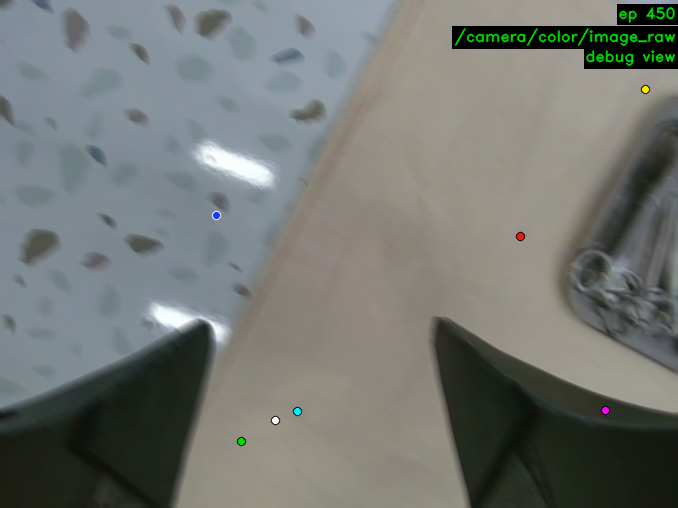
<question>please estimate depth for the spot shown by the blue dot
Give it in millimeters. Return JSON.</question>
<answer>{"estimate_mm": 246}</answer>
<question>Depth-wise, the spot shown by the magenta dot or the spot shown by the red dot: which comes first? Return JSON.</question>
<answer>{"estimate": "spot shown by the magenta dot"}</answer>
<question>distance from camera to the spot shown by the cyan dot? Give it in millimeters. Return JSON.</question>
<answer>{"estimate_mm": 267}</answer>
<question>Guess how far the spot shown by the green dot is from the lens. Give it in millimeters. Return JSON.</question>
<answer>{"estimate_mm": 265}</answer>
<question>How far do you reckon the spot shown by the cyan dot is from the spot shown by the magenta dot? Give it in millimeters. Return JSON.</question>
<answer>{"estimate_mm": 223}</answer>
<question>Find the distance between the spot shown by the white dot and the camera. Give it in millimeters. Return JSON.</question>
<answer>{"estimate_mm": 266}</answer>
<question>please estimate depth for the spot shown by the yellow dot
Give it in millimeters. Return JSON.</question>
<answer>{"estimate_mm": 264}</answer>
